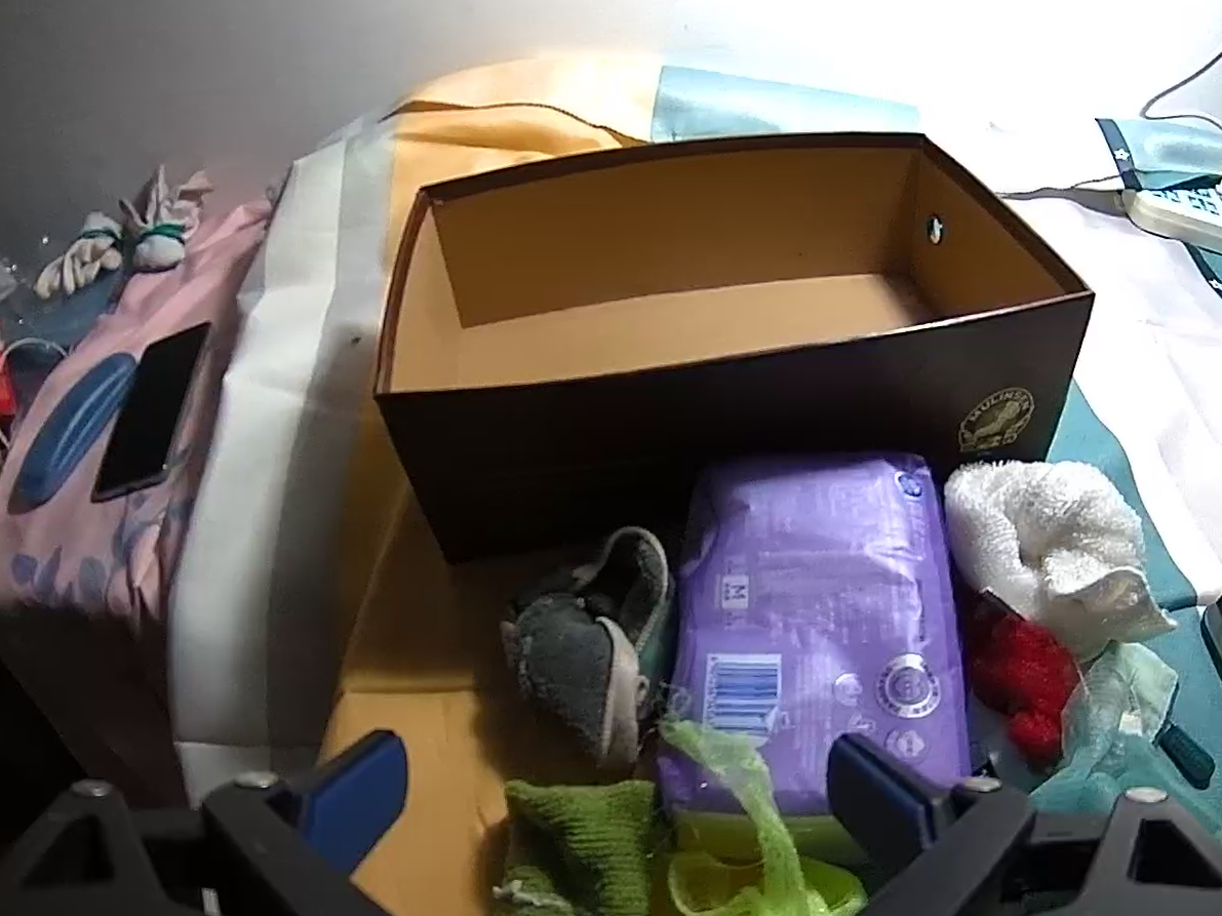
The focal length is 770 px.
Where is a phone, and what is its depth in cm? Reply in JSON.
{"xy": [149, 414], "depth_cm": 49.6}
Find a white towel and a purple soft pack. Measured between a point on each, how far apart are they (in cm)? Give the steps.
White towel: pixel (1047, 532), depth ≈ 27.3 cm
Purple soft pack: pixel (821, 625), depth ≈ 26.1 cm
Difference in the image plane ≈ 10.5 cm
Depth difference = 27.3 − 26.1 = 1.2 cm
Total distance = √(difference in the image plane² + depth difference²) = √(10.5² + 1.2²) = 10.6 cm
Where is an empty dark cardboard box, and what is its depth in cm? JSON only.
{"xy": [708, 420], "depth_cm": 29.7}
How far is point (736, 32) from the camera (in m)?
0.552
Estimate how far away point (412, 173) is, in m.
0.527
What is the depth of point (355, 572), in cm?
40.1
